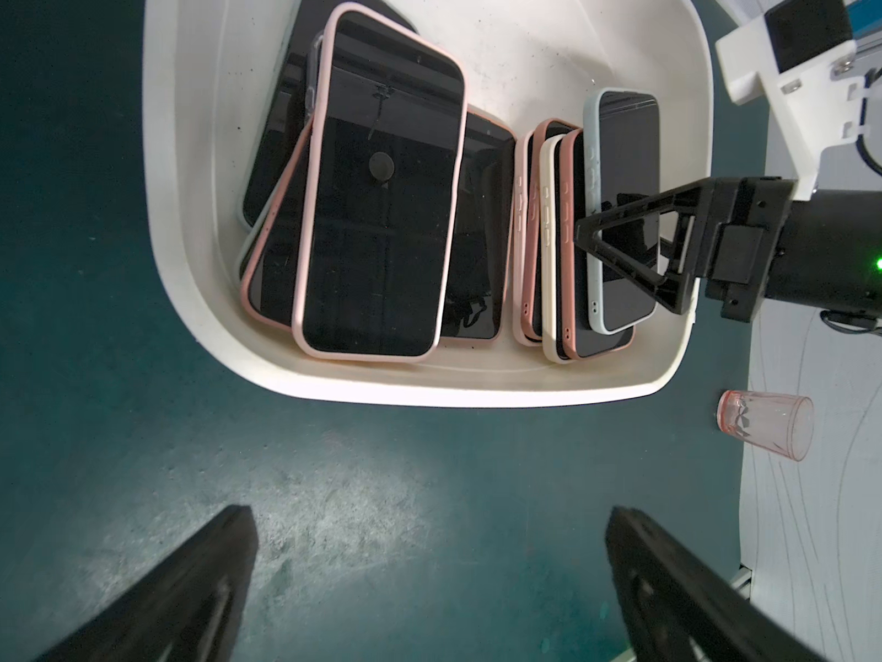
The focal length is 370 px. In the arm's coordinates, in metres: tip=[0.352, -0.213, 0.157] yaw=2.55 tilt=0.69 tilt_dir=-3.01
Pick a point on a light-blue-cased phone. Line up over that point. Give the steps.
Light-blue-cased phone: pixel (625, 144)
Going straight down, the gripper lands at: (305, 405)
Error right in the image ≈ 0.198 m
Error up in the image ≈ 0.159 m
Image right, in the arm's axes = (cos(yaw), sin(yaw)) = (cos(2.55), sin(2.55)) = (-0.830, 0.558)
Image up, in the arm's axes = (-sin(yaw), cos(yaw)) = (-0.558, -0.830)
Move = error right × image right + error up × image up = 0.198 × (-0.830, 0.558) + 0.159 × (-0.558, -0.830) = (-0.253, -0.021) m
Target = tip + move = (0.352, -0.213) + (-0.253, -0.021) = (0.099, -0.234) m
Length of the move = √((-0.253)² + (-0.021)²) = 0.254 m
Lined up before the move (within 0.02 m)? 0.254 ≥ 0.02, so no
